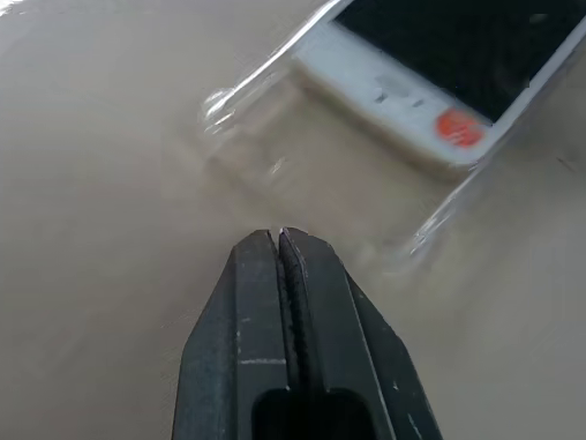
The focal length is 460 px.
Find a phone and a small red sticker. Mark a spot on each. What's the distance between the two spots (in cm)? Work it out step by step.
Phone: pixel (445, 43), depth ≈ 11.5 cm
Small red sticker: pixel (458, 127), depth ≈ 10.6 cm
Offset across the image ≈ 2.3 cm
Depth offset = 11.5 − 10.6 = 0.9 cm
Total distance = √(offset across the image² + depth offset²) = √(2.3² + 0.9²) = 2.5 cm
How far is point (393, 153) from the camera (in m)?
0.110
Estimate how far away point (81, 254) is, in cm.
9.7
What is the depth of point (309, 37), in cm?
11.8
